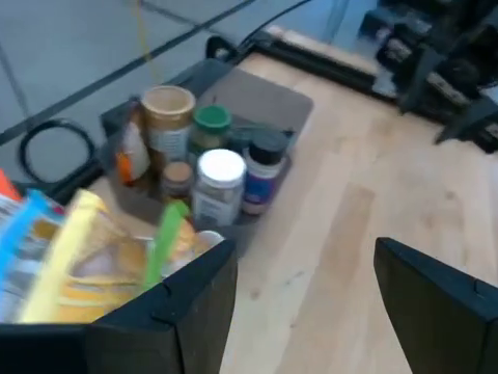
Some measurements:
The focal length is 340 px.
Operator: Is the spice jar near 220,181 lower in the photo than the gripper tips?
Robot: no
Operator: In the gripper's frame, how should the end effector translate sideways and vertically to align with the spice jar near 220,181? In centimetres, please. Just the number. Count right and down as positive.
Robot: -6.1, 4.8
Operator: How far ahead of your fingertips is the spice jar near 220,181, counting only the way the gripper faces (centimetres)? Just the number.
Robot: 21.3
